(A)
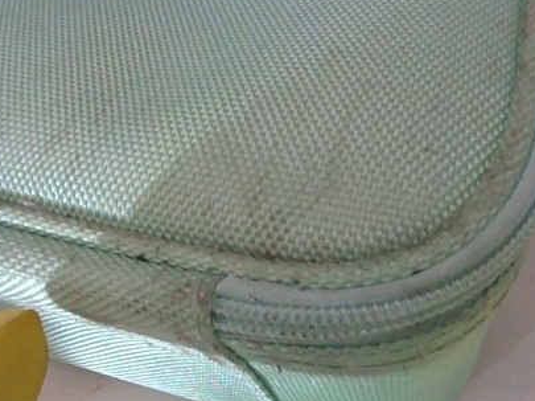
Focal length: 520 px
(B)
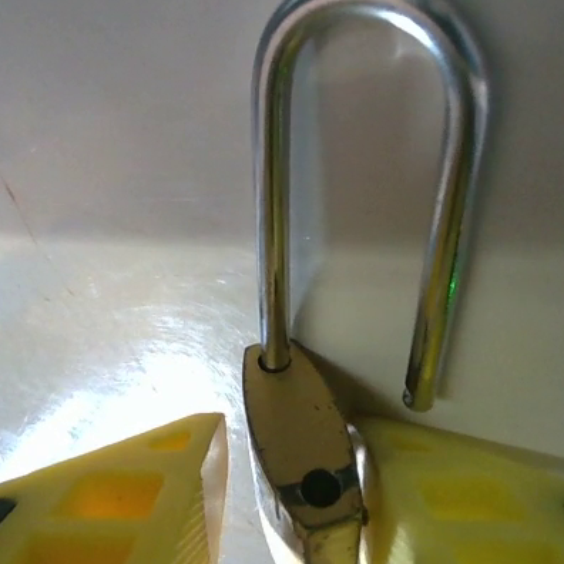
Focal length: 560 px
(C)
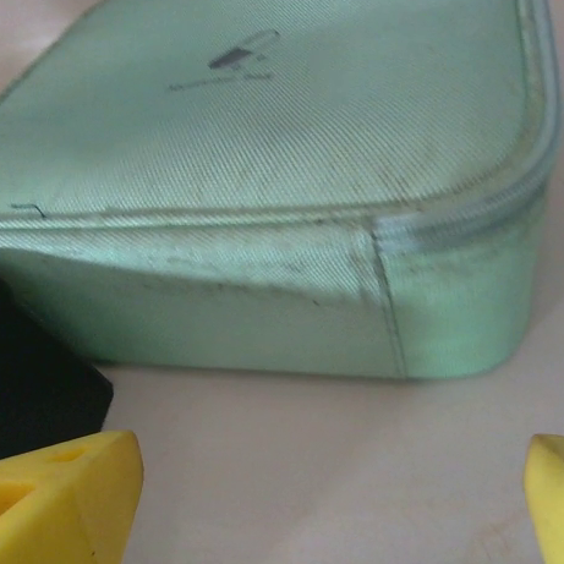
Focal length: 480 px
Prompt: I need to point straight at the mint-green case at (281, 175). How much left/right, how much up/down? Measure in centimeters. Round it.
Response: 2 centimetres left; 4 centimetres up

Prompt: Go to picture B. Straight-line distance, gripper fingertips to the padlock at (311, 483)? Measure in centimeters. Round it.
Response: 2 centimetres

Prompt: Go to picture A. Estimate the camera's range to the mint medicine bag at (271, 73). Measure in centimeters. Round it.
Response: 10 centimetres

